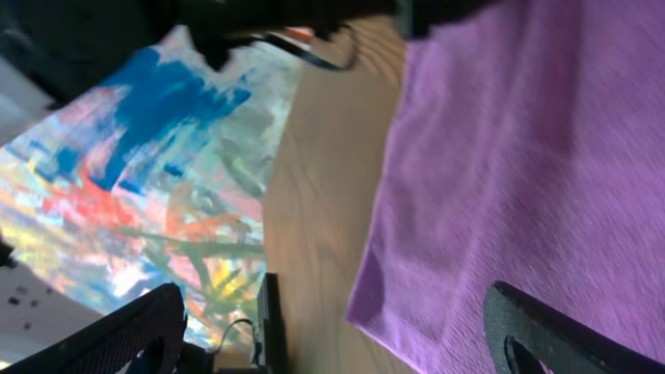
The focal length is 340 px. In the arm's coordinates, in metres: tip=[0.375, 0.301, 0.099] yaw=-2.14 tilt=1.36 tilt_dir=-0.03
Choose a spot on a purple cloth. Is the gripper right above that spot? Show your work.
Purple cloth: pixel (521, 202)
Spot straight below the gripper: (585, 334)
Error right in the picture ≈ -0.008 m
Error up in the picture ≈ 0.063 m
Picture right, in the arm's axes = (cos(yaw), sin(yaw)) = (cos(-2.14), sin(-2.14)) = (-0.539, -0.842)
Picture up, in the arm's axes = (-sin(yaw), cos(yaw)) = (0.842, -0.539)
Move = error right × picture right + error up × picture up = -0.008 × (-0.539, -0.842) + 0.063 × (0.842, -0.539) = (0.057, -0.027) m
New position = tip + move = (0.375, 0.301) + (0.057, -0.027) = (0.432, 0.274) m
Distance to move = √(0.057² + (-0.027)²) = 0.063 m
Lined up (within 0.02 m)? 0.063 ≥ 0.02, so no
